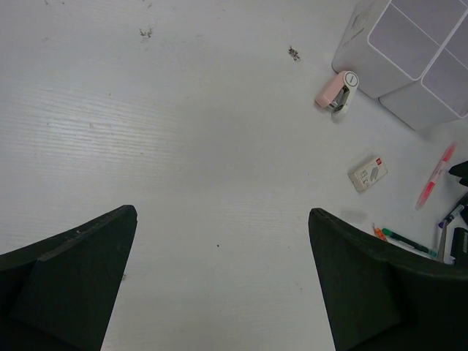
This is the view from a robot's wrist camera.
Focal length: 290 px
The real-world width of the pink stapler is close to 3.8 centimeters.
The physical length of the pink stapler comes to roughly 6.1 centimeters.
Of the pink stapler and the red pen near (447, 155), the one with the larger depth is the red pen.
